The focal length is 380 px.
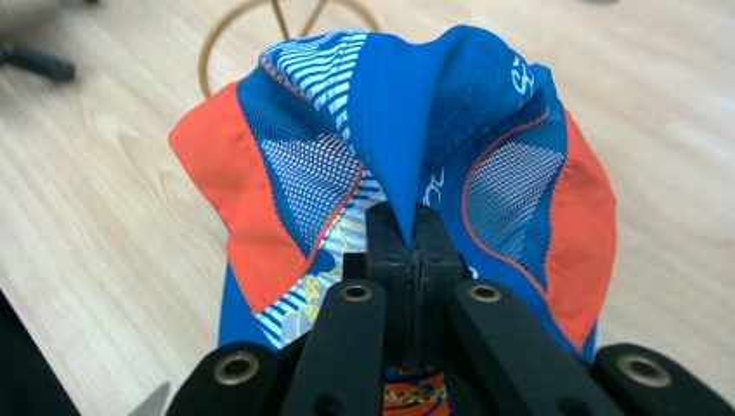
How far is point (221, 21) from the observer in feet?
1.11

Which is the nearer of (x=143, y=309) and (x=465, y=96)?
(x=465, y=96)

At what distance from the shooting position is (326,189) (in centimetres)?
14.5

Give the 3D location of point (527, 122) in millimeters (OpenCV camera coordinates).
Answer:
(63, -33, 147)

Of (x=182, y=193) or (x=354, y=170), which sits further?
(x=182, y=193)

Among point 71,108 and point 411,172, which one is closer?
point 411,172

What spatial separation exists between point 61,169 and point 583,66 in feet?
1.38

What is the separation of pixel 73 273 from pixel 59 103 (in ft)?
0.52

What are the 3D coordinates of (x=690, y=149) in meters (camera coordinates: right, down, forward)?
(0.231, -0.041, 0.267)

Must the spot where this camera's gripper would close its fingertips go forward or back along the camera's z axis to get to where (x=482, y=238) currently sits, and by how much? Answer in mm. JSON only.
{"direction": "forward", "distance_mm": 34}

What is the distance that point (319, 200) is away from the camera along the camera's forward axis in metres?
0.14

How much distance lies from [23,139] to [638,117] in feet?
1.60

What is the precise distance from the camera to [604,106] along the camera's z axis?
0.28m

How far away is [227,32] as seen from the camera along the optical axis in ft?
1.11

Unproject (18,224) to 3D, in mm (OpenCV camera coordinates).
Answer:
(-259, 12, 278)

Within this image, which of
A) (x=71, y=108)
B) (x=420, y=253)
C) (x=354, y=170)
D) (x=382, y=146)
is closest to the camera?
(x=420, y=253)

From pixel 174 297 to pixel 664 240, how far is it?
32.5 cm

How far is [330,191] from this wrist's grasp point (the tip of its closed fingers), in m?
0.04

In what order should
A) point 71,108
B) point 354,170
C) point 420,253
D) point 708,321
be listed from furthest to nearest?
point 71,108
point 708,321
point 354,170
point 420,253

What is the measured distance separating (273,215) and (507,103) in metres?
0.10

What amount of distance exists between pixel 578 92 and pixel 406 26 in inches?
5.92

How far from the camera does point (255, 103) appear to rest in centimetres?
15.0

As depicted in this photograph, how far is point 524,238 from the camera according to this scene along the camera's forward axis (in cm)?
14.6

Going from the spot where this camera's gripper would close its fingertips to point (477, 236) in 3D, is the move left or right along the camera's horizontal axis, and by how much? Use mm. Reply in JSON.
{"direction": "right", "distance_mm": 34}

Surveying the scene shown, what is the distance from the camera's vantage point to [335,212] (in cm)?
14.3

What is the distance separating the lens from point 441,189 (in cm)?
14.6

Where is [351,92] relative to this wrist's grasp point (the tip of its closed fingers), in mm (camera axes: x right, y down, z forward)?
(-14, -43, 5)
